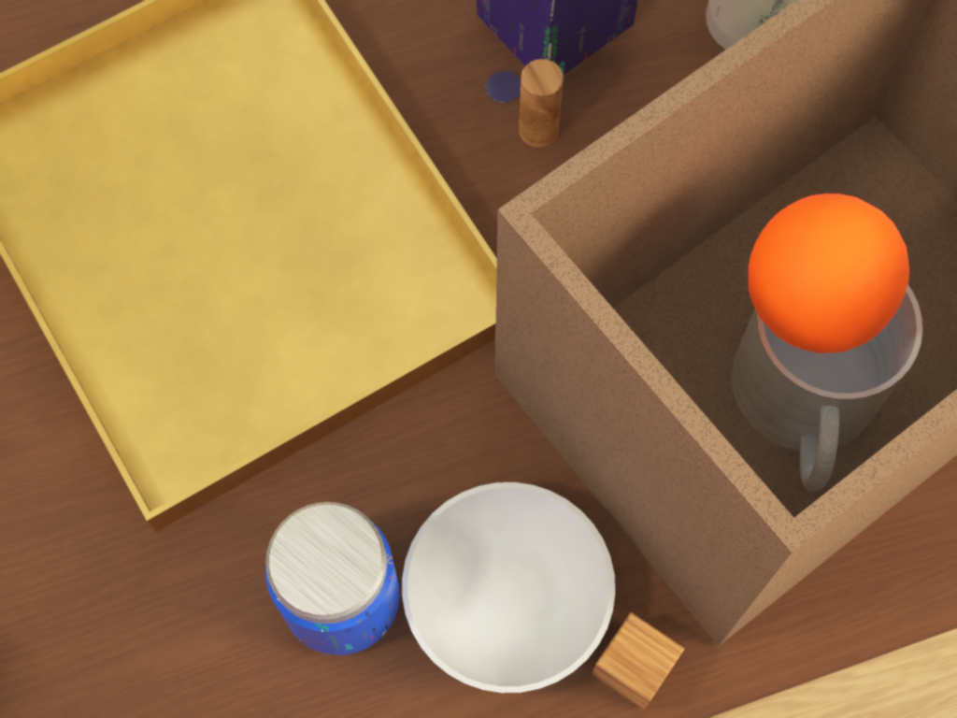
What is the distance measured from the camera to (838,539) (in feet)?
2.651

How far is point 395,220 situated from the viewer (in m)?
0.953

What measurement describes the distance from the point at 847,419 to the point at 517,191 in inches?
9.76

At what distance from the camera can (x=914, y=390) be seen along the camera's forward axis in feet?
2.998

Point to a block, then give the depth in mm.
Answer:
[637, 661], 829 mm

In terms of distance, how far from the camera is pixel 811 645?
0.866 m

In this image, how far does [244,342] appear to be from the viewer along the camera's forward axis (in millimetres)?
925

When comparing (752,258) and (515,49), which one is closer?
(752,258)

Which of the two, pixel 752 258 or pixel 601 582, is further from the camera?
pixel 601 582

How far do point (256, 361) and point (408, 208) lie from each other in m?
0.131

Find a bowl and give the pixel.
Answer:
(508, 587)

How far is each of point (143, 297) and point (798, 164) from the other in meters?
0.399

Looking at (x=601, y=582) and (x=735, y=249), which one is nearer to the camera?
(x=601, y=582)

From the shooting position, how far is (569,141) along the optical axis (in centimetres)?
97.4

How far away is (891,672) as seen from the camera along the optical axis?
157.7cm

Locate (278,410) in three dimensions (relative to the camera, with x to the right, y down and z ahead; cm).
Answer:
(-11.6, 3.0, 91.1)

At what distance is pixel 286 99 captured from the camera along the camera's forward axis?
982mm

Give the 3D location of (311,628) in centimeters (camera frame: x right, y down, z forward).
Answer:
(-8.4, 13.6, 79.5)

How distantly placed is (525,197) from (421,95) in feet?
0.949
